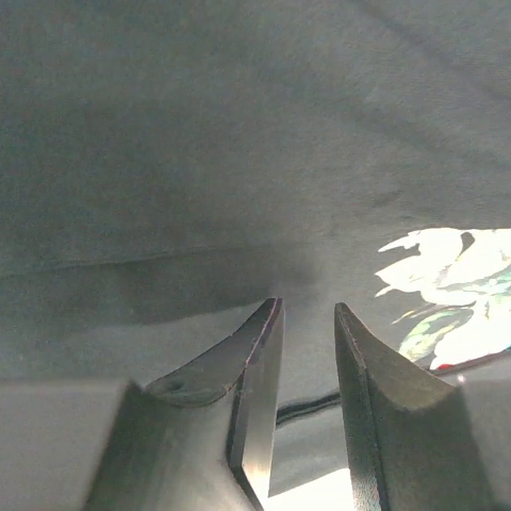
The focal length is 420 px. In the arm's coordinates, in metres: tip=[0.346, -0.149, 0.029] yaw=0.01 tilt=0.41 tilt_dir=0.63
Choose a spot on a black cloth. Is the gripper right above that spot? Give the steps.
Black cloth: at (192, 160)
Where the gripper would land: (296, 289)
Gap right in the picture ≈ -0.029 m
Gap up in the picture ≈ 0.057 m
Picture right, in the arm's axes = (cos(yaw), sin(yaw)) = (cos(0.01), sin(0.01)) = (1.000, 0.010)
Picture up, in the arm's axes = (-sin(yaw), cos(yaw)) = (-0.010, 1.000)
Move = gap right × picture right + gap up × picture up = -0.029 × (1.000, 0.010) + 0.057 × (-0.010, 1.000) = (-0.030, 0.057) m
Target = tip + move = (0.346, -0.149) + (-0.030, 0.057) = (0.316, -0.092) m
Distance to move = √((-0.030)² + 0.057²) = 0.064 m
Lined up (within 0.02 m)? 0.064 ≥ 0.02, so no
